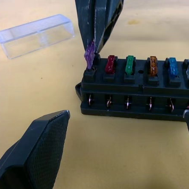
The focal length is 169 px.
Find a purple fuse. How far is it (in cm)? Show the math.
Pixel: (89, 54)
Edges: (89, 44), (89, 68)
Span in pixels = 68 - 44 = 24 px
Real span ≈ 1.9 cm
Depth = focal length × real span / span in pixels = 169 × 1.9 / 24 = 13.4 cm
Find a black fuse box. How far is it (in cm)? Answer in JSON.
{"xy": [141, 92], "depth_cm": 13.0}
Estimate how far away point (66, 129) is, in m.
0.097
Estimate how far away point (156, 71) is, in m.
0.128
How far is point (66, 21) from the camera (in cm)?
21.8
